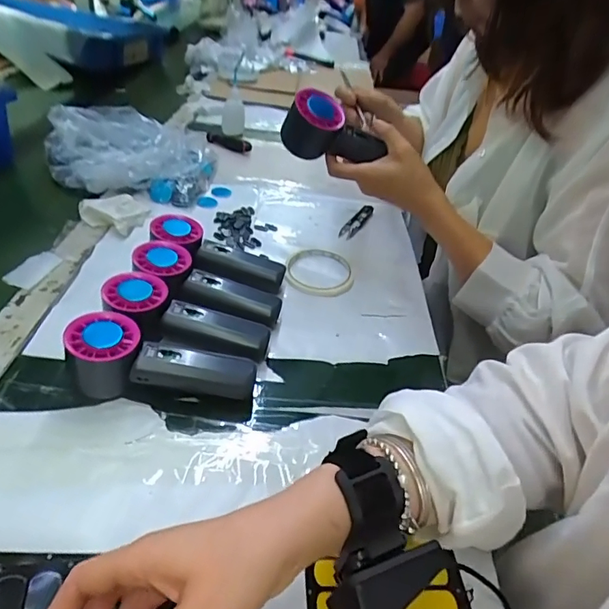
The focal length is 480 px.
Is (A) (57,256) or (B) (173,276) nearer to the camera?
(B) (173,276)

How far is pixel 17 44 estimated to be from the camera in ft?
3.389

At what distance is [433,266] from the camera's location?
0.607 m

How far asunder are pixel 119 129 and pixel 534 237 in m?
0.614

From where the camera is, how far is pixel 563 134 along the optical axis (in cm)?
46.1

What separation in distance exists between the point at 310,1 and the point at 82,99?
106.5cm

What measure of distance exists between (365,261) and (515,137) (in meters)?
0.223

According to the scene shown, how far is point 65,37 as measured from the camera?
1.040 meters

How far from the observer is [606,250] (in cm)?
44.5

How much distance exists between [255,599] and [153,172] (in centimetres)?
58.8

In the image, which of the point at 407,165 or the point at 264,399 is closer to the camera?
the point at 264,399

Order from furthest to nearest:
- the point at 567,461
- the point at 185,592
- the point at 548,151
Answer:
the point at 548,151, the point at 567,461, the point at 185,592

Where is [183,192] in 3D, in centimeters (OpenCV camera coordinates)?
(-17.2, -15.9, 68.7)

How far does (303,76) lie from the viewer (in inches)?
53.59

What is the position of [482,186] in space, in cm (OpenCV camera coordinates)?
(21.7, -14.5, 58.8)

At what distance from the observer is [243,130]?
0.920 meters

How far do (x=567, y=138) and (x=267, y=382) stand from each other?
1.200 feet

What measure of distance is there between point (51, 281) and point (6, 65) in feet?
2.947

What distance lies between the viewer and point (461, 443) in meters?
0.283

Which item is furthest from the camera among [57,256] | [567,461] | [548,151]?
[57,256]

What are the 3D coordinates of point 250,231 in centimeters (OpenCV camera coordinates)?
(-7.3, -9.8, 64.8)

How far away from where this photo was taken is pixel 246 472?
0.371 metres

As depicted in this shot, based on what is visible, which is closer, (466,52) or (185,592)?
(185,592)
